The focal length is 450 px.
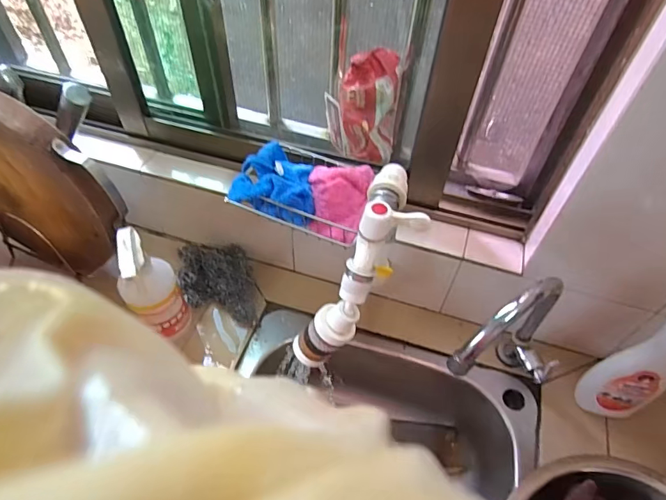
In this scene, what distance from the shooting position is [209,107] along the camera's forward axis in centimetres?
65.6

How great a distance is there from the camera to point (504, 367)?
66.0 cm

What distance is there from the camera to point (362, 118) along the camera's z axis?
0.602 meters

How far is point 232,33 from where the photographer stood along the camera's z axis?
1264mm

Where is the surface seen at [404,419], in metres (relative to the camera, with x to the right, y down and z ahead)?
(0.121, 0.287, 0.755)

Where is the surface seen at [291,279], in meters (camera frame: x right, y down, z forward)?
(-0.072, 0.051, 0.762)

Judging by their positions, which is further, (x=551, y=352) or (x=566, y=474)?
(x=551, y=352)

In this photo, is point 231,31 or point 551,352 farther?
point 231,31

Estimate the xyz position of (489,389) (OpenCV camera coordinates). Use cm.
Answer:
(22.4, 19.9, 63.9)

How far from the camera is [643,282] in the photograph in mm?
571

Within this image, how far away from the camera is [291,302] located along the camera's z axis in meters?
0.766

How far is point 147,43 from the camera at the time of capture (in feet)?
2.348

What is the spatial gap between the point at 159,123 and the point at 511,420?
67.9cm

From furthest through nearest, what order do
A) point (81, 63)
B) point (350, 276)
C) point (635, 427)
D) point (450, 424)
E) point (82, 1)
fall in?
point (81, 63)
point (450, 424)
point (635, 427)
point (82, 1)
point (350, 276)

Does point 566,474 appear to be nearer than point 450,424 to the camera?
Yes

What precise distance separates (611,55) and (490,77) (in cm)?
15.1

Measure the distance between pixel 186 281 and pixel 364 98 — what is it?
37.4 centimetres

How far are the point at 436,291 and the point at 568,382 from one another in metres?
0.229

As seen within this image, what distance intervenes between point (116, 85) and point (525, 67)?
92.2cm

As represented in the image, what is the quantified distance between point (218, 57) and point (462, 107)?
0.318 meters

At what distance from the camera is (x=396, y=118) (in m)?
0.681

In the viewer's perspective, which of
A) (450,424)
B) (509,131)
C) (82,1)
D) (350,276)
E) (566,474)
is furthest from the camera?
(509,131)

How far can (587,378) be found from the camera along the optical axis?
598 mm
